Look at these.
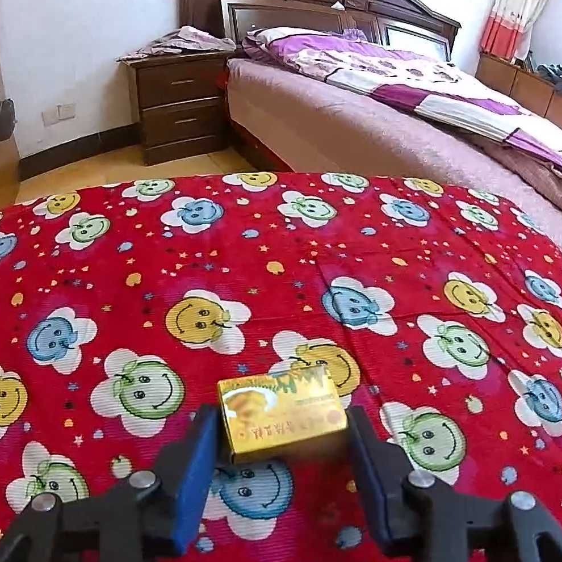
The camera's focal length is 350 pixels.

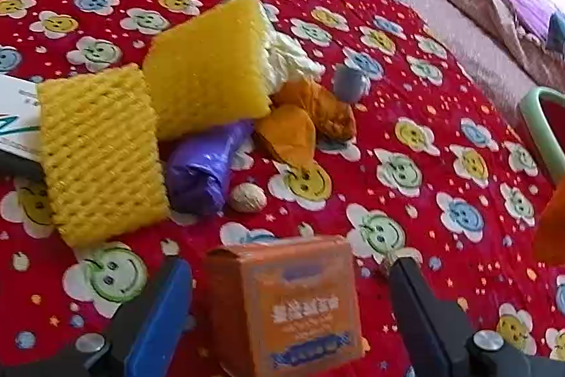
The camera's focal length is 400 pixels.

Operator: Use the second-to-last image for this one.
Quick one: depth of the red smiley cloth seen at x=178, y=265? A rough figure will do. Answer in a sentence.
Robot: The depth of the red smiley cloth seen at x=178, y=265 is 18 cm.
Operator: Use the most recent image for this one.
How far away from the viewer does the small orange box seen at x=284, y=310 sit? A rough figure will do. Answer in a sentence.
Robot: By my estimate, the small orange box seen at x=284, y=310 is 12 cm from the camera.
